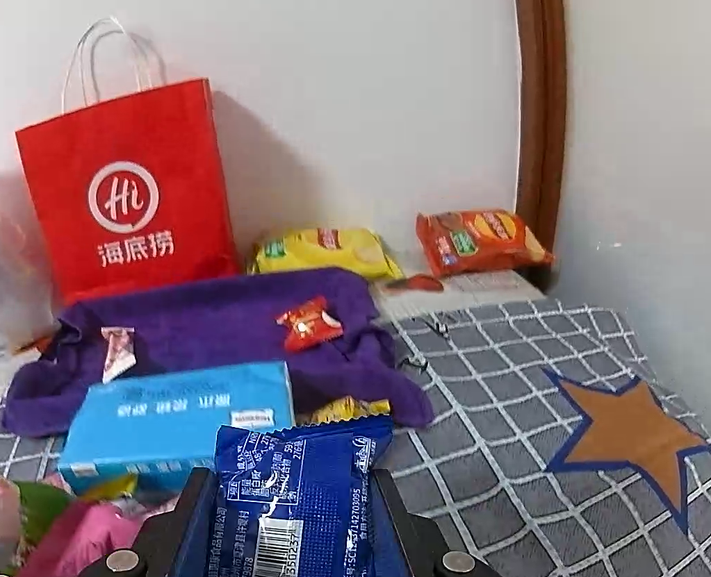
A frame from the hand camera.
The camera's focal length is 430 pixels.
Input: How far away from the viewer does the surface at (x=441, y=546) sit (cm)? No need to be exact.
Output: ~7 centimeters.
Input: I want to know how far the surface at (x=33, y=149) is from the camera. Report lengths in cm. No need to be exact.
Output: ~36 centimeters.
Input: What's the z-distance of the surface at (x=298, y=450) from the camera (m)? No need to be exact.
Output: ~0.10 meters.
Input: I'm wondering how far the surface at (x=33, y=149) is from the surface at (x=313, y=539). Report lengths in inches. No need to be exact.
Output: ~19 inches.
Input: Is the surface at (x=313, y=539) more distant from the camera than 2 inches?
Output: Yes.
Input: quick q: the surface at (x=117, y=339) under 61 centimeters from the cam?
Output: Yes.
